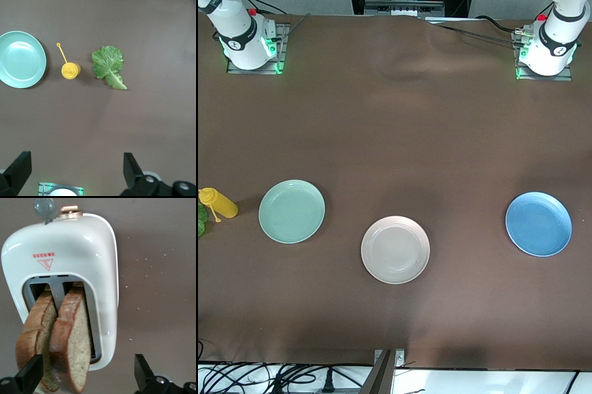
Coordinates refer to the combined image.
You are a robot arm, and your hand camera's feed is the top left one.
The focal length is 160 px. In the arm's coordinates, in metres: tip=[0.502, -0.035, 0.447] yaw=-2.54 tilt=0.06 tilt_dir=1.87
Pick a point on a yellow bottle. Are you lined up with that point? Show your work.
Yellow bottle: pixel (70, 69)
Where the gripper would land: (87, 94)
Gap right in the picture ~ -0.042 m
Gap up in the picture ~ 0.093 m
Picture right, in the arm's axes = (cos(yaw), sin(yaw)) = (cos(-2.54), sin(-2.54)) = (-0.824, -0.566)
Picture up, in the arm's axes = (-sin(yaw), cos(yaw)) = (0.566, -0.824)
Move = gap right * picture right + gap up * picture up = -0.042 * (-0.824, -0.566) + 0.093 * (0.566, -0.824) = (0.087, -0.053) m
Goal = tip + move = (0.502, -0.035) + (0.087, -0.053) = (0.589, -0.088) m
Length of the move = sqrt(0.087**2 + (-0.053)**2) = 0.102 m
Lined up (within 0.02 m)? 0.102 >= 0.02, so no
